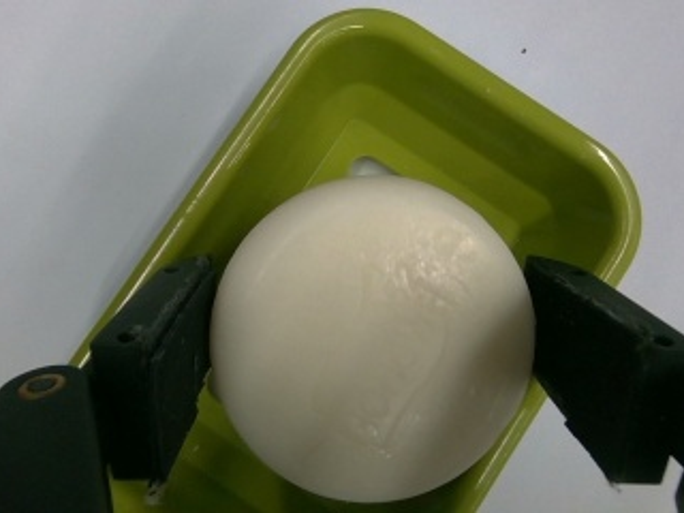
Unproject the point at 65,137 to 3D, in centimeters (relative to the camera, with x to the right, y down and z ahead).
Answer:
(-8.5, -3.7, 13.9)

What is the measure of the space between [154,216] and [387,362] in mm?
95

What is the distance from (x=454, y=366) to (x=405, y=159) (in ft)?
0.246

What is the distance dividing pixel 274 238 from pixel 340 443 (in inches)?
1.41

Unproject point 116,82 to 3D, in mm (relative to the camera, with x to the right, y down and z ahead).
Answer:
(-71, -55, 142)

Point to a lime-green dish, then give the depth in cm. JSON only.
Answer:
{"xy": [518, 129], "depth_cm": 11.9}

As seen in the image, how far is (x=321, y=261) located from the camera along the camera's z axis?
7.7 cm

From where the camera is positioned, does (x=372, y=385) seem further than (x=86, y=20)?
No

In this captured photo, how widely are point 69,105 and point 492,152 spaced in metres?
0.128

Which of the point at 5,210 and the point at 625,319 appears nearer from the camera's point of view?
the point at 625,319

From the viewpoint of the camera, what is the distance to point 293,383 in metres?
0.076

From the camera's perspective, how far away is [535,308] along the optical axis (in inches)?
3.59

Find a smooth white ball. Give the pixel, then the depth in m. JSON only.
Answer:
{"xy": [370, 334], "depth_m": 0.076}

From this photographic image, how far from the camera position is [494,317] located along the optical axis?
7.9 centimetres

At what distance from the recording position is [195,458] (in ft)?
0.406

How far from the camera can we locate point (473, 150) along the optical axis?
13.0 cm

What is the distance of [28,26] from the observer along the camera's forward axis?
0.143 metres

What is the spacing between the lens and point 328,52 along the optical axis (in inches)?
4.47

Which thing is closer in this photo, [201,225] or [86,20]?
[201,225]
